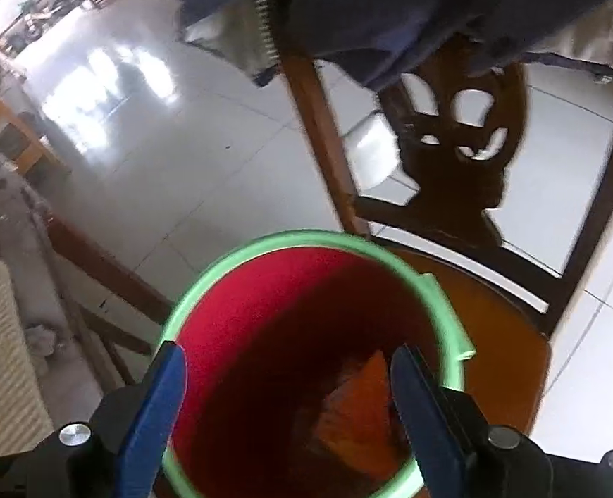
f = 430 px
The wooden chair seat seen at (x=511, y=375) lies at roughly 19.2in from the camera.
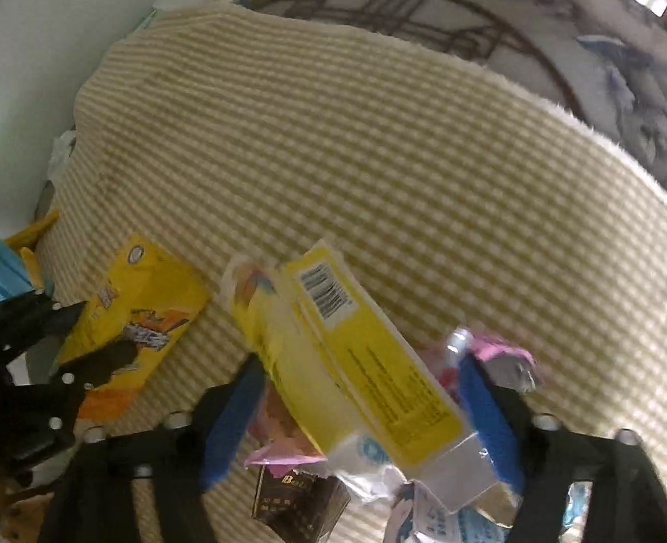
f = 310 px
The spot at (x=263, y=371) lies at roughly 4.2in from the camera.
